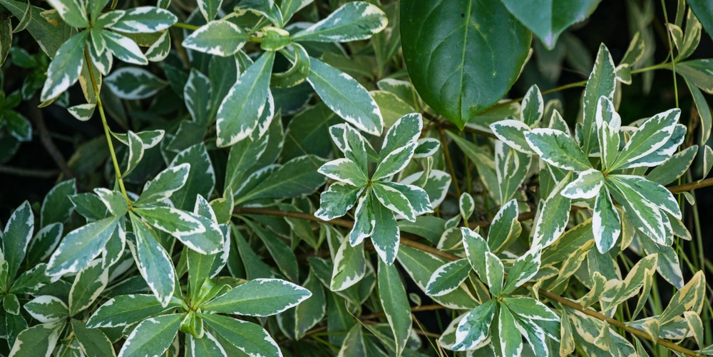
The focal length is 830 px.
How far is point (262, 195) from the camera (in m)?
0.555
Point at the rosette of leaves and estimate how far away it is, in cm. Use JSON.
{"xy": [602, 166], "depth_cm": 45.4}
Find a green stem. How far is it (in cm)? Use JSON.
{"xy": [105, 128], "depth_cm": 45.3}
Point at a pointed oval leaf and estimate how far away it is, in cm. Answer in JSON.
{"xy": [258, 298], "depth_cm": 45.3}
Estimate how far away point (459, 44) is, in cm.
48.0
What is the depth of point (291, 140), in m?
0.611
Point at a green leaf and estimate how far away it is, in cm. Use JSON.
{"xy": [593, 95], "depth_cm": 48.5}
